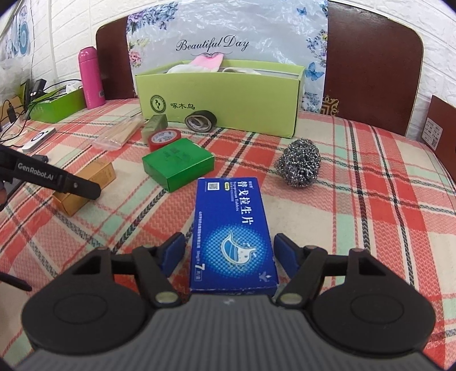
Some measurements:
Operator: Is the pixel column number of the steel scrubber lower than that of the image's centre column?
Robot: no
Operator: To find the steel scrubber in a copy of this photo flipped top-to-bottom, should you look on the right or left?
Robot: right
